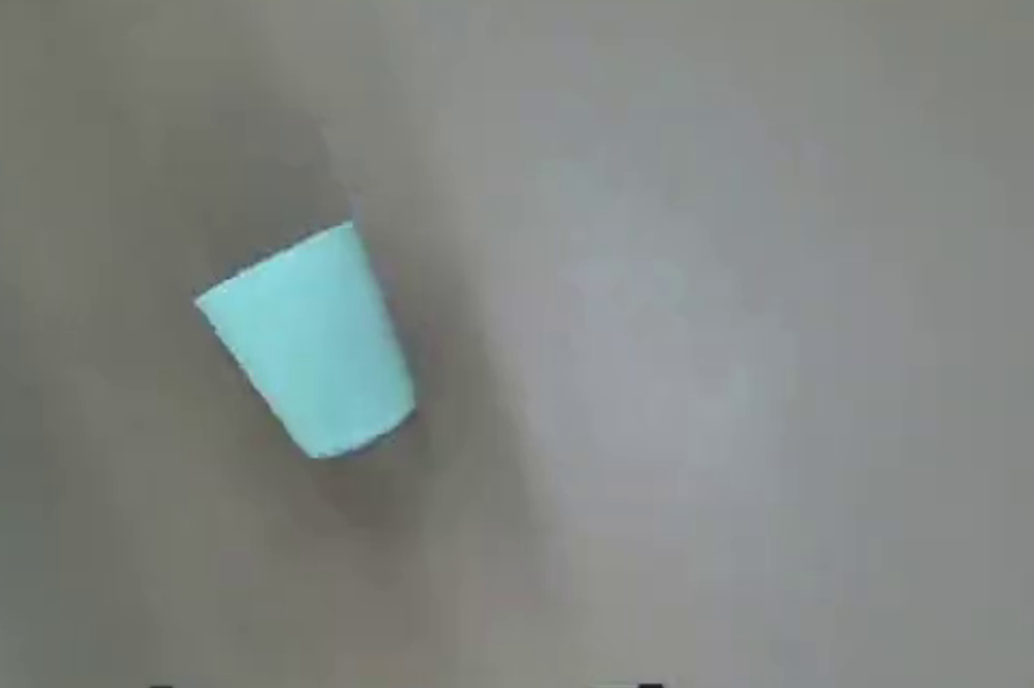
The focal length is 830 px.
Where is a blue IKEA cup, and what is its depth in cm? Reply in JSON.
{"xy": [299, 317], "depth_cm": 33.2}
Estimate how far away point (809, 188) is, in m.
0.37
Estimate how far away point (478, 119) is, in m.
0.38
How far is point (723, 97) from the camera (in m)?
0.37
